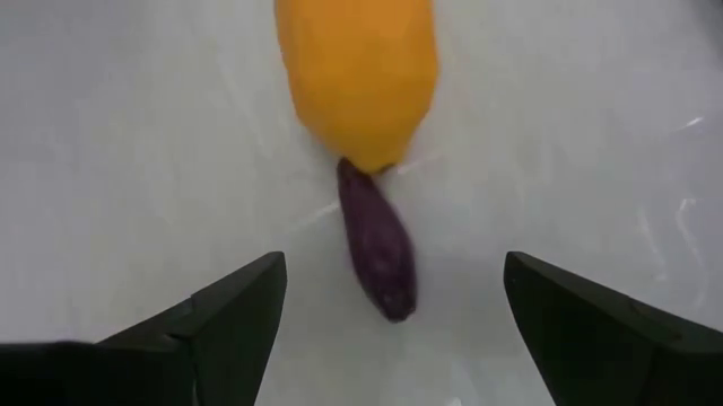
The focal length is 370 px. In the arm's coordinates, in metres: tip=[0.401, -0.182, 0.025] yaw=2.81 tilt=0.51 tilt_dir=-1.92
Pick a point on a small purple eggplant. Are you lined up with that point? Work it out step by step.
Small purple eggplant: pixel (379, 241)
Where the gripper would land: (394, 266)
Error right in the picture ≈ -0.005 m
Error up in the picture ≈ 0.009 m
Picture right, in the arm's axes = (cos(yaw), sin(yaw)) = (cos(2.81), sin(2.81)) = (-0.946, 0.326)
Picture up, in the arm's axes = (-sin(yaw), cos(yaw)) = (-0.326, -0.946)
Move = error right · picture right + error up · picture up = -0.005 · (-0.946, 0.326) + 0.009 · (-0.326, -0.946) = (0.002, -0.010) m
New position = tip + move = (0.401, -0.182) + (0.002, -0.010) = (0.403, -0.192) m
Distance to move = √(0.002² + (-0.010)²) = 0.010 m
Lined up (within 0.02 m)? 0.010 < 0.02, so yes
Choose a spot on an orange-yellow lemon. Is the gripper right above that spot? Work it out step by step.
Orange-yellow lemon: pixel (359, 79)
Where the gripper would land: (394, 266)
Error right in the picture ≈ -0.011 m
Error up in the picture ≈ 0.051 m
Picture right, in the arm's axes = (cos(yaw), sin(yaw)) = (cos(2.81), sin(2.81)) = (-0.946, 0.326)
Picture up, in the arm's axes = (-sin(yaw), cos(yaw)) = (-0.326, -0.946)
Move = error right · picture right + error up · picture up = -0.011 · (-0.946, 0.326) + 0.051 · (-0.326, -0.946) = (-0.006, -0.052) m
New position = tip + move = (0.401, -0.182) + (-0.006, -0.052) = (0.395, -0.234) m
Distance to move = √((-0.006)² + (-0.052)²) = 0.052 m
Lined up (within 0.02 m)? 0.052 ≥ 0.02, so no
